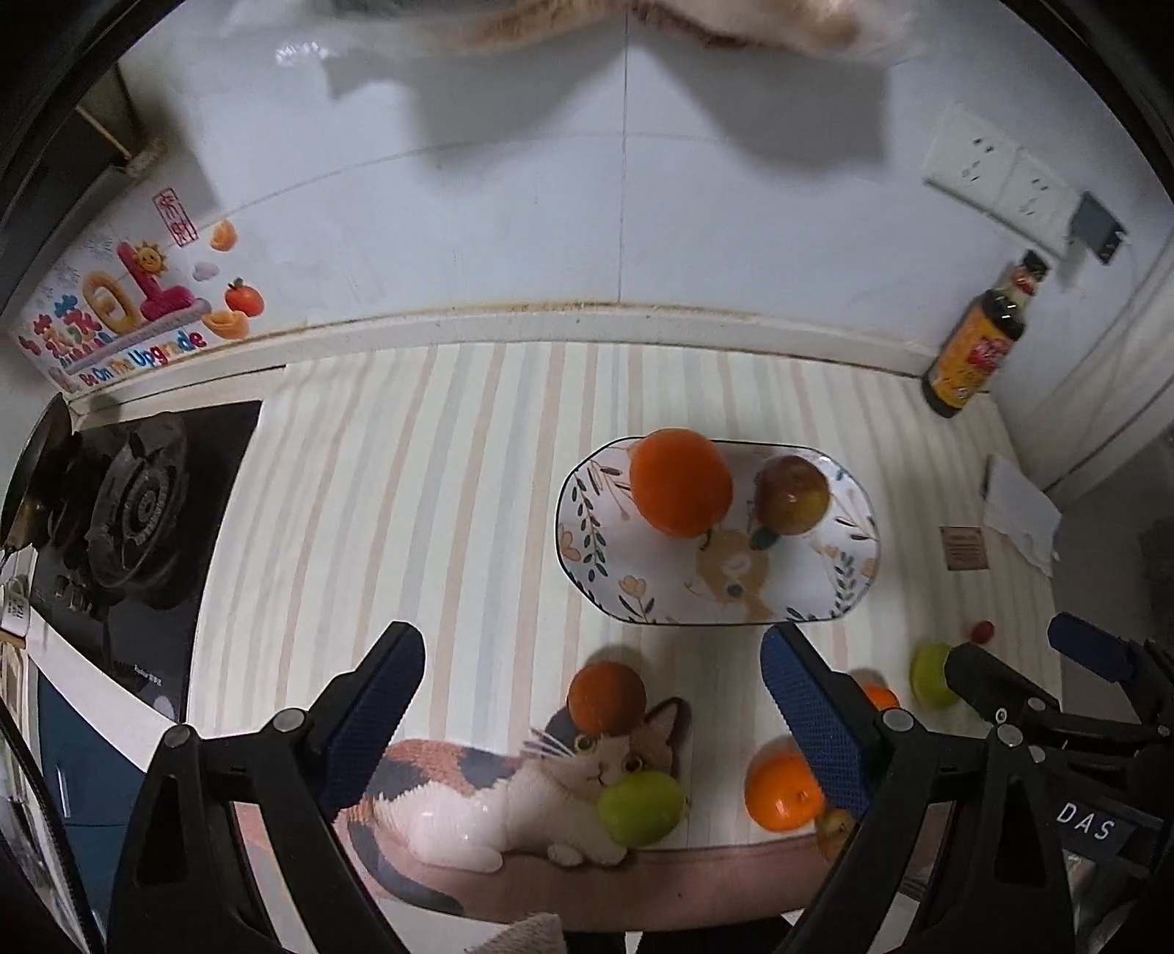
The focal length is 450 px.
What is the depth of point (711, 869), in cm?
24.6
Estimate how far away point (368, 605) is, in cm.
34.1
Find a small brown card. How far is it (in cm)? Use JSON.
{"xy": [963, 544], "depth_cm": 35.2}
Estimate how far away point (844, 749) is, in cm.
6.5
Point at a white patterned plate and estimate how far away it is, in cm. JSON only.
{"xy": [650, 577], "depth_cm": 34.3}
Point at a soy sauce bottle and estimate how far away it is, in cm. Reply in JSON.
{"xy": [939, 382], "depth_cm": 39.6}
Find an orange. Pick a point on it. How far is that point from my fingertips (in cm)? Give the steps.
Where the fingertips would meet: at (590, 615), depth: about 13.1 cm
Orange: at (679, 475), depth: about 30.8 cm
Ahead = object depth - fingertip depth = 30.8 - 13.1 = 17.7 cm
Right of the fingertips: about 6.1 cm
Down from the fingertips: about -5.1 cm
Straight-line distance = sqrt(ahead^2 + right^2 + down^2) = sqrt(17.7^2 + 6.1^2 + (-5.1)^2) = 19.4 cm
